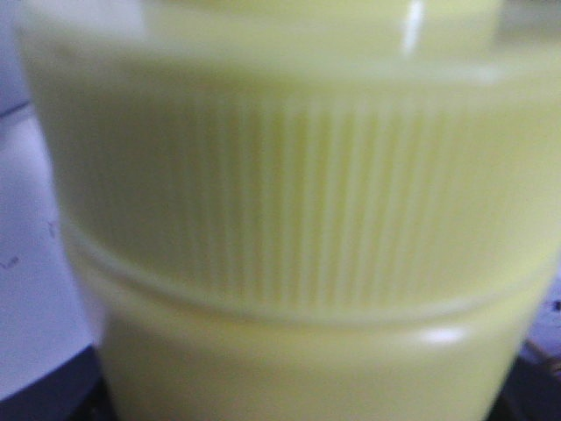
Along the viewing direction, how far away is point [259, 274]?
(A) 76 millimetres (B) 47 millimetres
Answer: A
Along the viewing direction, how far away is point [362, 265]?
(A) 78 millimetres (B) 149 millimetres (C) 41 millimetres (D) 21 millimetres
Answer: A
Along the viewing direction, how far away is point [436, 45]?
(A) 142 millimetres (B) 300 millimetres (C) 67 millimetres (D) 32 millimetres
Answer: A
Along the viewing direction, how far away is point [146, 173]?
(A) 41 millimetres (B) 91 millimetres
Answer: B
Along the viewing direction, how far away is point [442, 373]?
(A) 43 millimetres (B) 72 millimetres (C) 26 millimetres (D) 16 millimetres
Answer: B
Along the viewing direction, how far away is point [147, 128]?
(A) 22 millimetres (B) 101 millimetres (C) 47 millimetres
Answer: B
